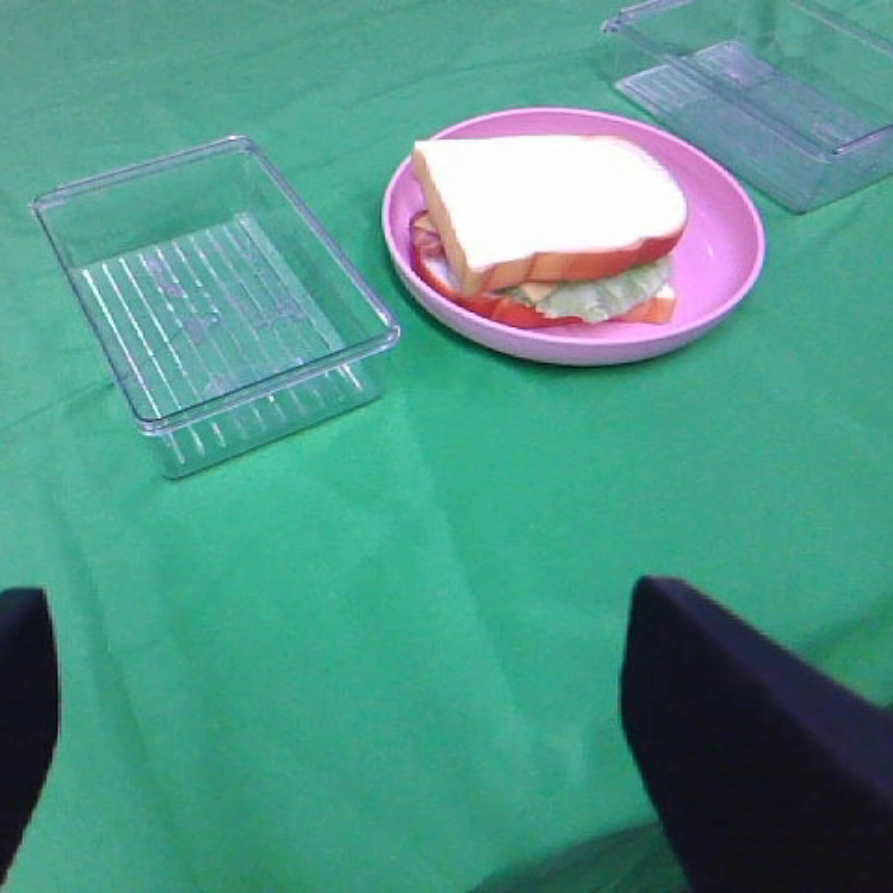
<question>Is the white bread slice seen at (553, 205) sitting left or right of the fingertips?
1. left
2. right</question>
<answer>2.</answer>
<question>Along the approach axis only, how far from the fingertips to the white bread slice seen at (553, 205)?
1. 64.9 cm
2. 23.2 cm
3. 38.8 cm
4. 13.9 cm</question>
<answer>3.</answer>
